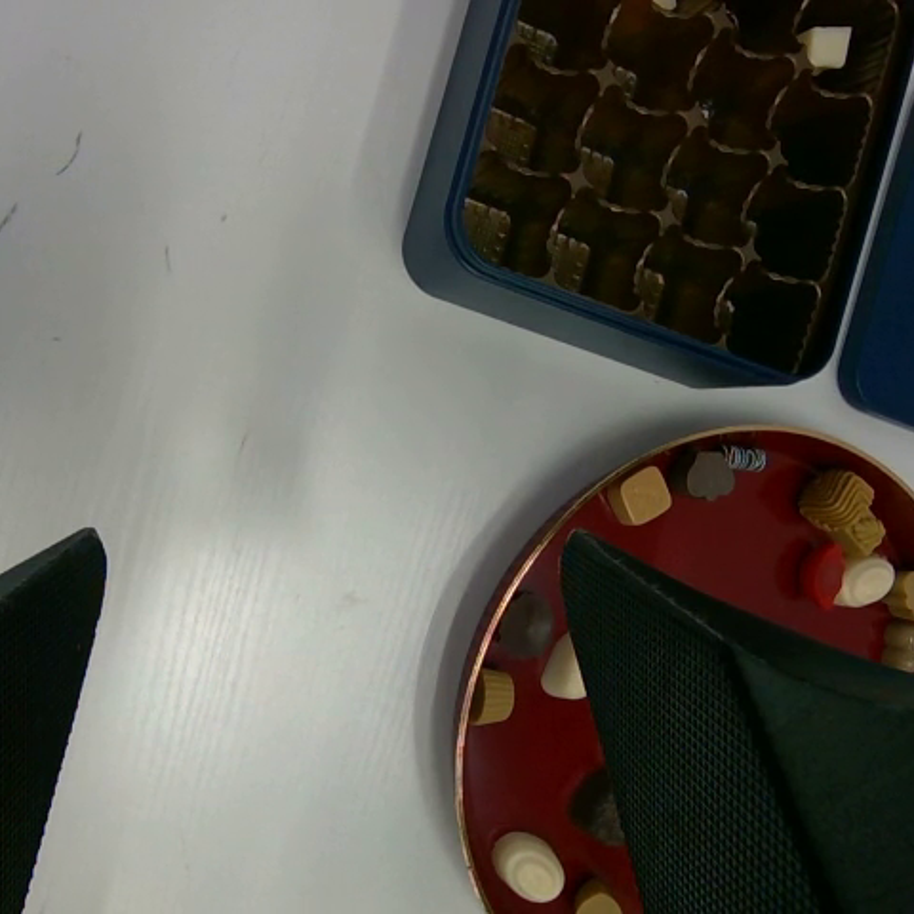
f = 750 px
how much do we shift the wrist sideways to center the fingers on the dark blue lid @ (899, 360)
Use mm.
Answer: I'd say 300 millimeters to the right.
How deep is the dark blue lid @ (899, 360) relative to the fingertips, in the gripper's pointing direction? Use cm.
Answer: Looks like 21.0 centimeters.
